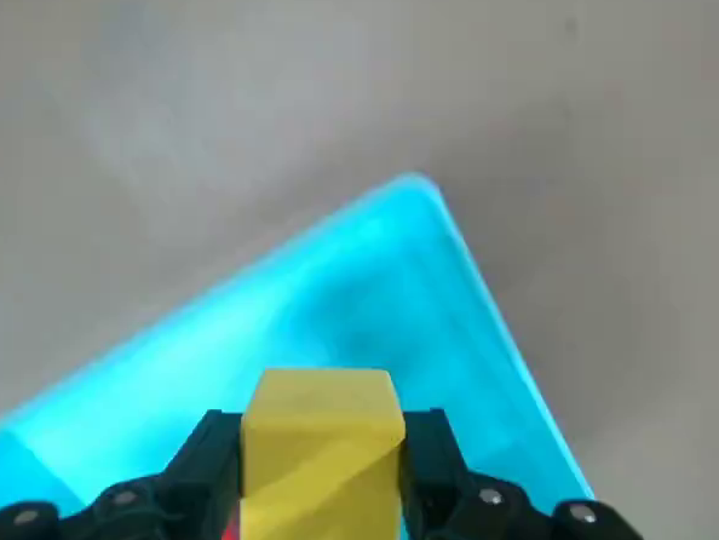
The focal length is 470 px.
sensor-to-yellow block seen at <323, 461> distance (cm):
12
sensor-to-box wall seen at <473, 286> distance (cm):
22
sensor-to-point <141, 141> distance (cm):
28
